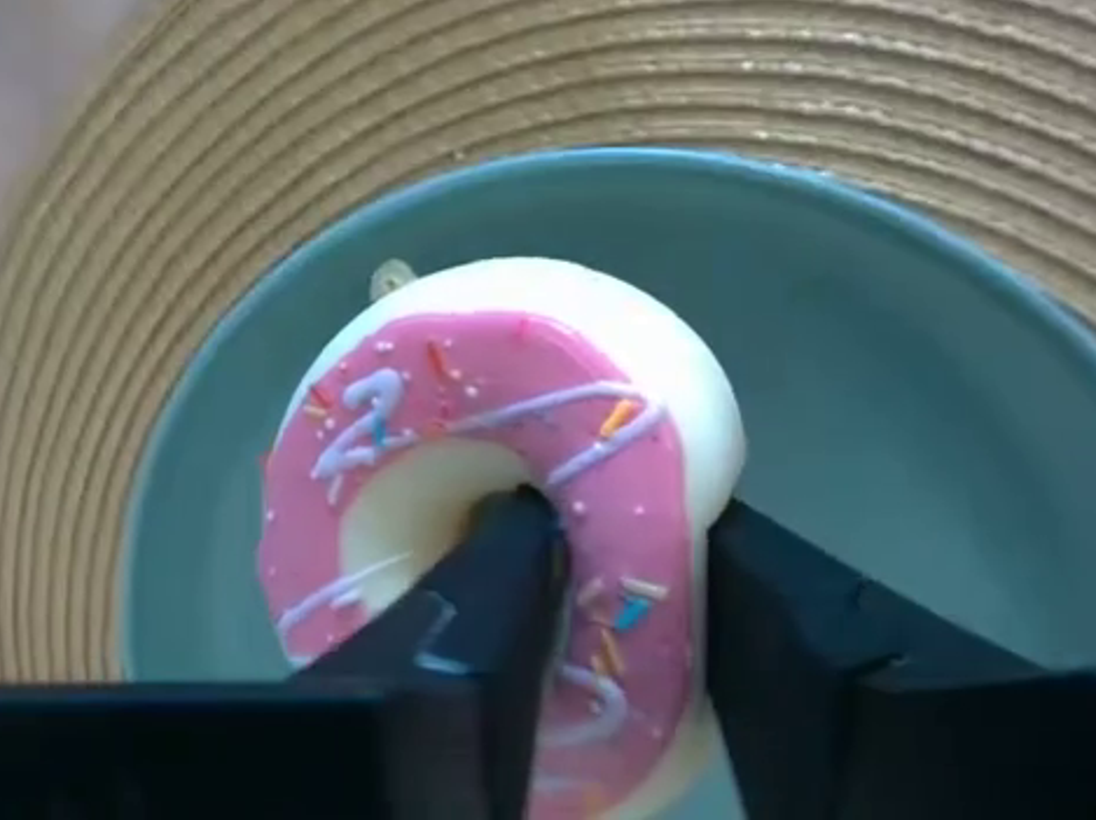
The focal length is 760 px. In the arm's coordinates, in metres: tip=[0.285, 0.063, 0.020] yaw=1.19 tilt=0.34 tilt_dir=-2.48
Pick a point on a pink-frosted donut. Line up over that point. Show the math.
Pink-frosted donut: at (512, 374)
Spot straight below the gripper: (633, 525)
Gap right in the image ~ -0.011 m
Gap up in the image ~ 0.024 m
Image right, in the arm's axes = (cos(yaw), sin(yaw)) = (cos(1.19), sin(1.19)) = (0.372, 0.928)
Image up, in the arm's axes = (-sin(yaw), cos(yaw)) = (-0.928, 0.372)
Move = gap right * image right + gap up * image up = -0.011 * (0.372, 0.928) + 0.024 * (-0.928, 0.372) = (-0.026, -0.001) m
Target = tip + move = (0.285, 0.063) + (-0.026, -0.001) = (0.259, 0.062) m
Distance to move = sqrt((-0.026)**2 + (-0.001)**2) = 0.026 m
Lined up before moving (within 0.02 m)? 0.026 >= 0.02, so no
